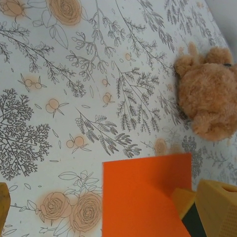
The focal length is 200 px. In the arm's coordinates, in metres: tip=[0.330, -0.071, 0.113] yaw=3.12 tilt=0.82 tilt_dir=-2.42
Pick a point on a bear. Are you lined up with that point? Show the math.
Bear: pixel (216, 96)
Where the gripper would land if it went straight down: (32, 165)
Error right in the picture: about 0.222 m
Error up in the picture: about 0.074 m
Picture right, in the arm's axes = (cos(yaw), sin(yaw)) = (cos(3.12), sin(3.12)) = (-1.000, 0.022)
Picture up, in the arm's axes = (-sin(yaw), cos(yaw)) = (-0.022, -1.000)
Move = error right * picture right + error up * picture up = 0.222 * (-1.000, 0.022) + 0.074 * (-0.022, -1.000) = (-0.224, -0.069) m
New position = tip + move = (0.330, -0.071) + (-0.224, -0.069) = (0.106, -0.140) m
Distance to move = sqrt((-0.224)^2 + (-0.069)^2) = 0.234 m
Lined up (within 0.02 m)? 0.234 >= 0.02, so no
